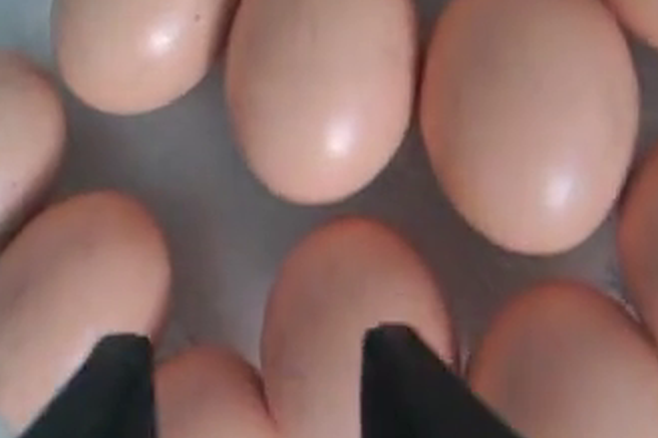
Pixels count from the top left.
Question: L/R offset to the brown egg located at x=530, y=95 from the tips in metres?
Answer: right: 0.053 m

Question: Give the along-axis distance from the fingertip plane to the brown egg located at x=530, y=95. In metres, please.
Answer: 0.075 m

